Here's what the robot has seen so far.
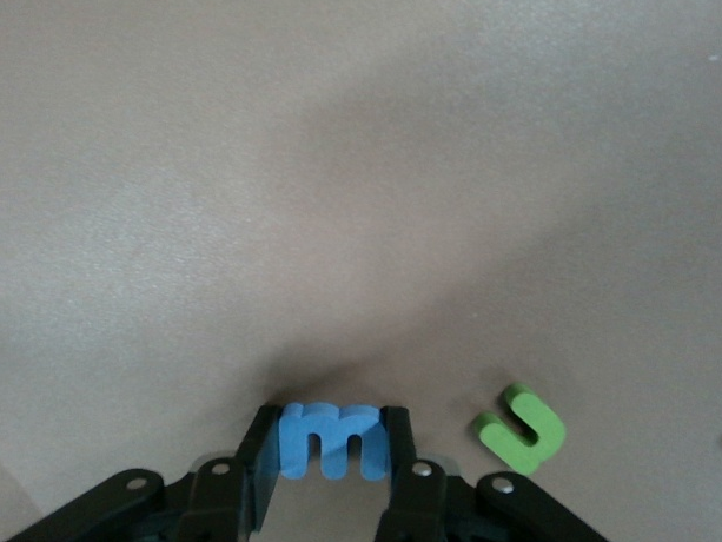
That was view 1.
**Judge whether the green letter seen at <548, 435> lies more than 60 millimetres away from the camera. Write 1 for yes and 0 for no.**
1

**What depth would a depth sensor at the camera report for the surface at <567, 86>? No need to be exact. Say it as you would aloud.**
one hundred thirty-five millimetres

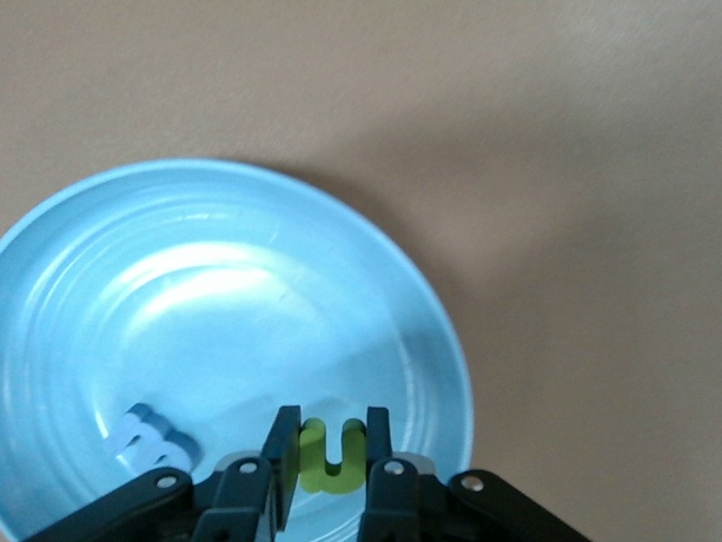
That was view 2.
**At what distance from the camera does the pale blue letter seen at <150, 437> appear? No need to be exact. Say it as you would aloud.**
one hundred eighty-nine millimetres

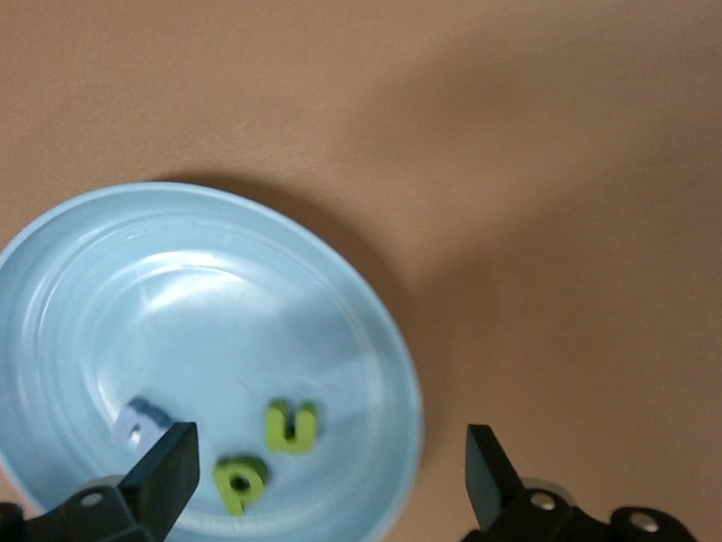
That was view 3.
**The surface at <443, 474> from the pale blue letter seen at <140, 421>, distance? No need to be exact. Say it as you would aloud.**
one hundred forty-seven millimetres

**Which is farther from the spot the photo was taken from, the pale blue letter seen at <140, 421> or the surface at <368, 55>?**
the pale blue letter seen at <140, 421>

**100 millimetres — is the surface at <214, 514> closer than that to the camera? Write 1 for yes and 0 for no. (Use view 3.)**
0

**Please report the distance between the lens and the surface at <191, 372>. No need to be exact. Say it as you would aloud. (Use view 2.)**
one hundred ninety millimetres

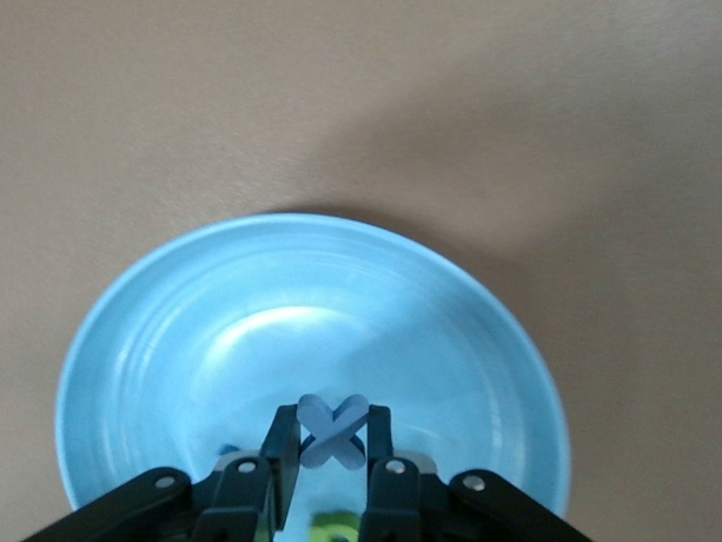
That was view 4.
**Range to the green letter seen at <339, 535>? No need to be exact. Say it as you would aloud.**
one hundred ninety-seven millimetres

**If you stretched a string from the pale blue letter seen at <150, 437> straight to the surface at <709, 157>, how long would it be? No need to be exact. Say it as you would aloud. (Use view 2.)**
two hundred forty-seven millimetres

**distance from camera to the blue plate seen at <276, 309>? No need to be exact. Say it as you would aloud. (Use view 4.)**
one hundred eighty-five millimetres

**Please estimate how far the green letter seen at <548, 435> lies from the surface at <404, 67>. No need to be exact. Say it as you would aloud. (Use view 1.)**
one hundred twenty-four millimetres

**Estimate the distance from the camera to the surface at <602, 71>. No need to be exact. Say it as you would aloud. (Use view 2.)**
one hundred sixty-seven millimetres

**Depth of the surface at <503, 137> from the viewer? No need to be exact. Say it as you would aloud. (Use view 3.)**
one hundred seventy-six millimetres

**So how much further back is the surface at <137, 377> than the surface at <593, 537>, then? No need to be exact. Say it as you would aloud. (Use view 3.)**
one hundred eighteen millimetres

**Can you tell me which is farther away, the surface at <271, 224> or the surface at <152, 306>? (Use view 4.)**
the surface at <152, 306>

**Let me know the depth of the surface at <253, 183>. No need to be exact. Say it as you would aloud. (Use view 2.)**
one hundred fifty-six millimetres

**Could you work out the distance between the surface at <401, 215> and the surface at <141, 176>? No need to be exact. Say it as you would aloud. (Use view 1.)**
eighty-one millimetres

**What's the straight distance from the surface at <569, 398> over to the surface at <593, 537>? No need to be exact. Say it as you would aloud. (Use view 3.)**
one hundred twelve millimetres

